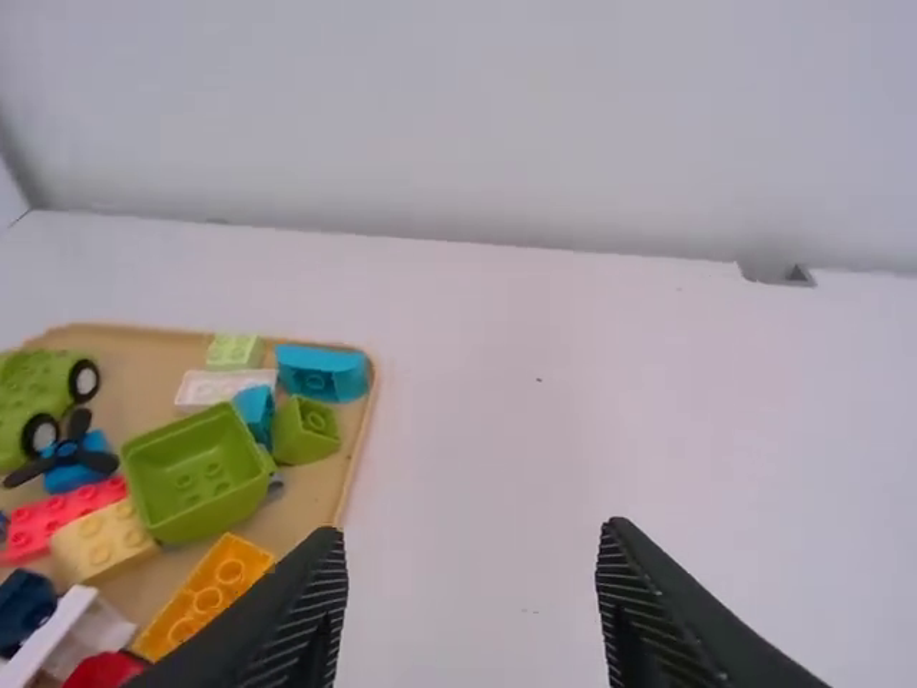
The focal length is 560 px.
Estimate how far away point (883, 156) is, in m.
0.489
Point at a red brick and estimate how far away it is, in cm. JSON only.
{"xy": [65, 518], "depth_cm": 31.1}
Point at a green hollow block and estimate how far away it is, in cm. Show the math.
Pixel: (198, 475)
Edge pixels: (178, 421), (224, 532)
Apparent span = sqrt((224 - 178)^2 + (532 - 421)^2) = 120 px
Physical span ≈ 7.0 cm
Distance from the camera = focal length * physical span / apparent span = 560 * 7.0 / 120 = 32.7 cm
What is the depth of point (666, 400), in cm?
40.9
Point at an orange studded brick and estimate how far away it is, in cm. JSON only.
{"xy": [217, 588], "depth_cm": 27.8}
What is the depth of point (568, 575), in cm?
31.3
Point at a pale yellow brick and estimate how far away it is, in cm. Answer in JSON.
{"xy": [105, 542], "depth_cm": 29.1}
